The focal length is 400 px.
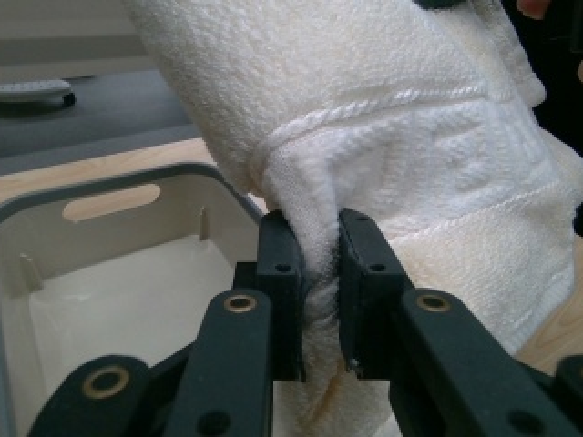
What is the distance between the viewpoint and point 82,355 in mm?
294

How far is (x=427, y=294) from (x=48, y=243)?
339mm

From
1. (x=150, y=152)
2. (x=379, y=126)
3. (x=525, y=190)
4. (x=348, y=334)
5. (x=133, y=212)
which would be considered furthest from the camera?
(x=150, y=152)

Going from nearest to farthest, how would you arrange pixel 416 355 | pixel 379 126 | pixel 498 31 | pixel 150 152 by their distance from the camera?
pixel 416 355
pixel 379 126
pixel 498 31
pixel 150 152

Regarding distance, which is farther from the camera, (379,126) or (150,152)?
(150,152)

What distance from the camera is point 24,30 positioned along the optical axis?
1.129m

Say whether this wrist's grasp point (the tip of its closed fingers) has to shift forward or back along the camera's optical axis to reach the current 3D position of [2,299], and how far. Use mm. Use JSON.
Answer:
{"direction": "forward", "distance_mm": 127}

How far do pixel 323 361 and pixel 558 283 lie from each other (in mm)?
118

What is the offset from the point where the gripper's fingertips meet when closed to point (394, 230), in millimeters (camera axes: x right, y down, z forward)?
(25, -4, 3)

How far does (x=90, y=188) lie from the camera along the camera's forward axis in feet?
1.058

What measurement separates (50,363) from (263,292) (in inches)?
11.31

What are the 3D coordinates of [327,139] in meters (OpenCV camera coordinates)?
(0.009, -0.019, 0.097)

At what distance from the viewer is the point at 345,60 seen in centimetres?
10.5

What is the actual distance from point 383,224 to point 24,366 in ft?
0.797

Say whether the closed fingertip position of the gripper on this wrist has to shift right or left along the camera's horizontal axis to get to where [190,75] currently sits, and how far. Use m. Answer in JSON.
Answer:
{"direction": "left", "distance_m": 0.029}

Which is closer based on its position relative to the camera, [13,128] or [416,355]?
[416,355]

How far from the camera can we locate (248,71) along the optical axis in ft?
0.307

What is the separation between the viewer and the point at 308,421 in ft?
0.307

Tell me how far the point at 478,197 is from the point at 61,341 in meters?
0.311

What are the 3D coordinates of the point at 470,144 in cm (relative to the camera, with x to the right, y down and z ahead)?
(5.9, -2.5, 13.4)

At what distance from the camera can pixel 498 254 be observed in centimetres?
12.6

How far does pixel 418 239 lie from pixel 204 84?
7.3 cm

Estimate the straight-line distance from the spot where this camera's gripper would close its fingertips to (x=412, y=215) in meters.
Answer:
0.034

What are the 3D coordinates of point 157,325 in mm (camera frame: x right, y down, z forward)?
(-112, 89, 326)

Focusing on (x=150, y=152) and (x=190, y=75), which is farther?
(x=150, y=152)

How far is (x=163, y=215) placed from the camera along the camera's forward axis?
0.377 metres

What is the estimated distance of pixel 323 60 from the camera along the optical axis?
10.1 centimetres
